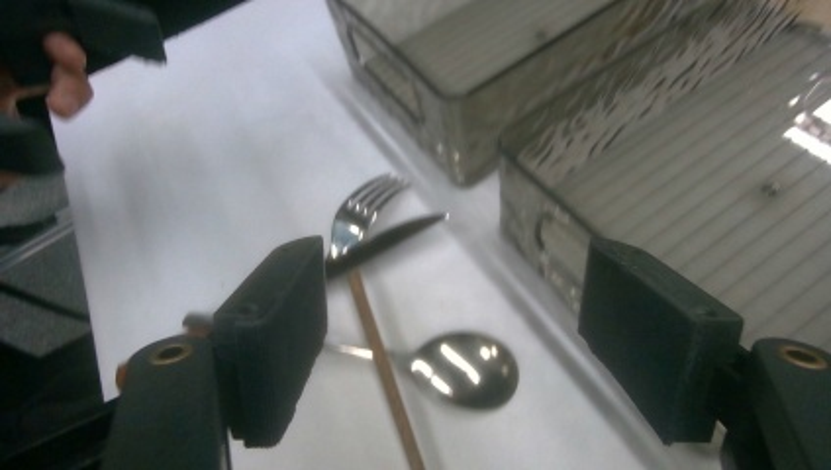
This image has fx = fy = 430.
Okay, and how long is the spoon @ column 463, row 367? Best guess, 5.6 cm.
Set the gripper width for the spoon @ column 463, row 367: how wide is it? roughly 3.5 cm
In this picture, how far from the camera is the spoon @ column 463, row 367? About 21.6 cm.
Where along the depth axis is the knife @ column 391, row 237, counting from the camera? It's roughly 24.2 cm from the lens.
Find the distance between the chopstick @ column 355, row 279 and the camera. It's roughly 24.7 cm from the lens.
